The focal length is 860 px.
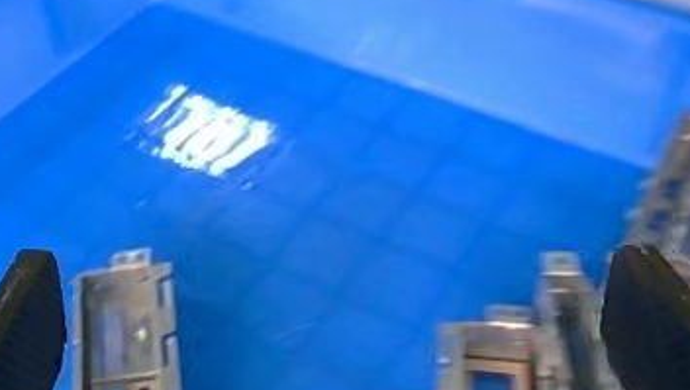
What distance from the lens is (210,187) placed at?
370 mm

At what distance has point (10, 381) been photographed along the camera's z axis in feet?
0.41

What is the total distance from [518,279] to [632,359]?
18.8 centimetres

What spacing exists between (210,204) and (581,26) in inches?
6.75

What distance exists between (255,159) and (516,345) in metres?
0.15

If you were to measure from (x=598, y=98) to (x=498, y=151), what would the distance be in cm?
4.7

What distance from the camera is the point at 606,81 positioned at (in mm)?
371

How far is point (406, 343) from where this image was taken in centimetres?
31.3

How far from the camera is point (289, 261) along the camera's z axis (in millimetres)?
341

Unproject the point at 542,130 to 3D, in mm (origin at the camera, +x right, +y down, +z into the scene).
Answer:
(89, -29, 400)

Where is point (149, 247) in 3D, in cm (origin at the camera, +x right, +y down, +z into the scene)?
(-8.0, 2.2, 34.4)

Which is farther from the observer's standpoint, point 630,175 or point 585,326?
point 630,175

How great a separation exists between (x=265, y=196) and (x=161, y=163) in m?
0.05

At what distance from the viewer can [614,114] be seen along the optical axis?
37.8 cm

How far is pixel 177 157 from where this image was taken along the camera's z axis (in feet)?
1.26

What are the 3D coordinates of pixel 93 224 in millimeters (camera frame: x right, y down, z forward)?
(-107, 13, 353)

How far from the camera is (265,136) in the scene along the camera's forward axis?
15.54 inches

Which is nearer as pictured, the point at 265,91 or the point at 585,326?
the point at 585,326

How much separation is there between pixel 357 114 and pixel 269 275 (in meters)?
0.11

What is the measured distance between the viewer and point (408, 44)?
41.0 cm

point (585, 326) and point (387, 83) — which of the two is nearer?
point (585, 326)
